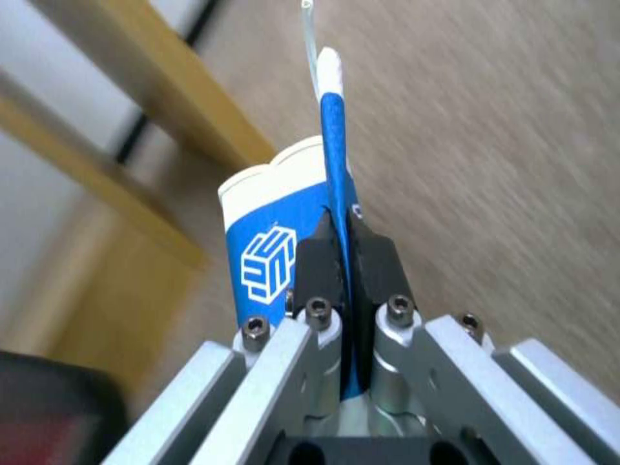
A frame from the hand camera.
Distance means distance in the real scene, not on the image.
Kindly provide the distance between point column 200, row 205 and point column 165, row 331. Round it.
Straight line: 14 centimetres.
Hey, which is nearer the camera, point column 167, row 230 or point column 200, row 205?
Looks like point column 167, row 230.
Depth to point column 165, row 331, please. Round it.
It's 31 centimetres away.
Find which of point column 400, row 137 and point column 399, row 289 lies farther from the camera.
Point column 400, row 137 is the farther one.
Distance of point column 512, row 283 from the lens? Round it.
Roughly 14 centimetres.
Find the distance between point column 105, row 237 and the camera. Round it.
Maybe 27 centimetres.
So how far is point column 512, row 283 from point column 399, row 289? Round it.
Around 7 centimetres, point to point.
